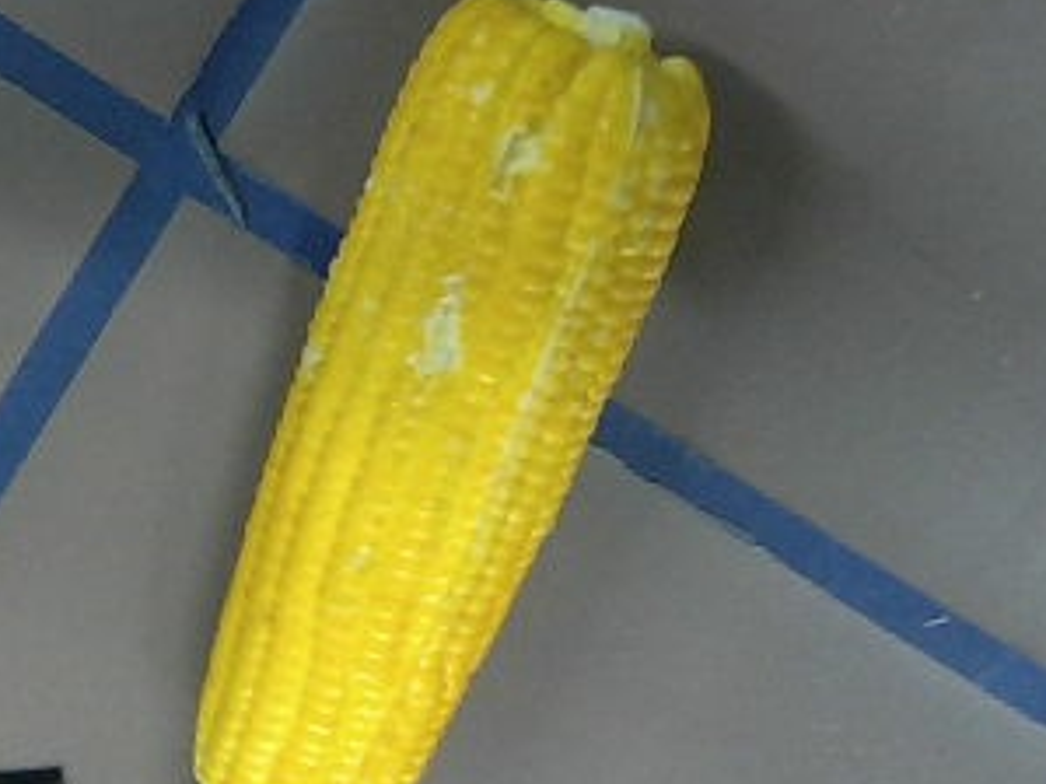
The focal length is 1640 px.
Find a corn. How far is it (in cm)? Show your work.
Pixel: (533, 180)
Endpoints: (278, 429), (543, 531)
Size in the image = sqrt((543 - 278)^2 + (531 - 429)^2) = 284 px
True size ≈ 5.0 cm
Depth = focal length * true size / size in the image = 1640 * 5.0 / 284 = 28.9 cm
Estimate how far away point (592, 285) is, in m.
0.27
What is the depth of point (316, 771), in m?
0.30
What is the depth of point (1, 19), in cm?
29.5
